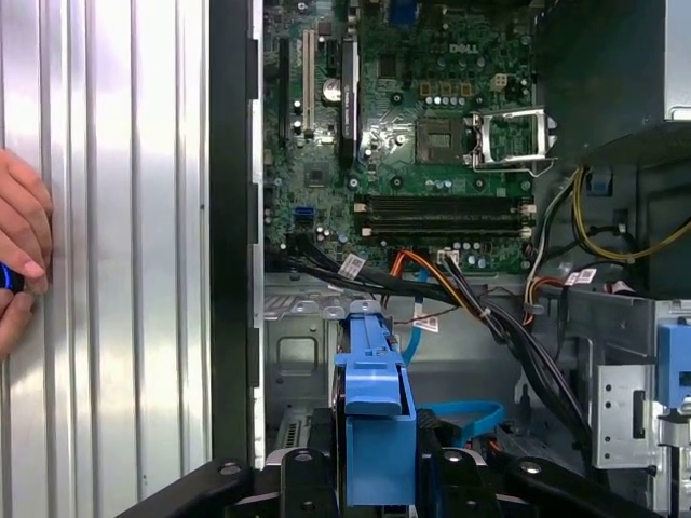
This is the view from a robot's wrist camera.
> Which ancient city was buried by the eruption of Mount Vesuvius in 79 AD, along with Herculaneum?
Pompeii was buried by that eruption.
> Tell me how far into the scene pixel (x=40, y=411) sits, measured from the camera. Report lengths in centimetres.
38.7 centimeters
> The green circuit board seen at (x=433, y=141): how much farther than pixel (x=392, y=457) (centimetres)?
25.4 centimeters
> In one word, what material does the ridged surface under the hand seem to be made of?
Metal
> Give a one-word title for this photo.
Motherboard
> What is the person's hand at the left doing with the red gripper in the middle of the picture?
The object at the gripper in the middle is blue, not red, and the hand at the left isn't touching it.
